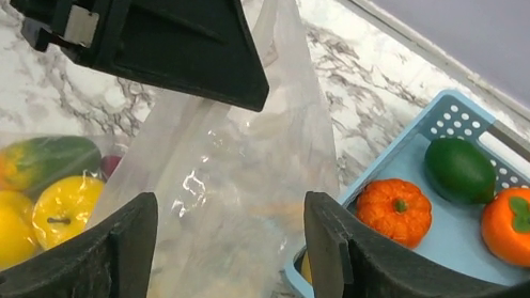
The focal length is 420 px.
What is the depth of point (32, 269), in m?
0.081
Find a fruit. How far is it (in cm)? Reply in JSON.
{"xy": [524, 228], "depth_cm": 42.9}
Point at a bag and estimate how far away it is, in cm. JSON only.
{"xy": [32, 188], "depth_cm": 40.0}
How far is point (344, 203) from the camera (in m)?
0.411
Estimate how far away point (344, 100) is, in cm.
55.9
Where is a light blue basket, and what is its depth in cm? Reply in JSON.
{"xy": [453, 244], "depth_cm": 47.5}
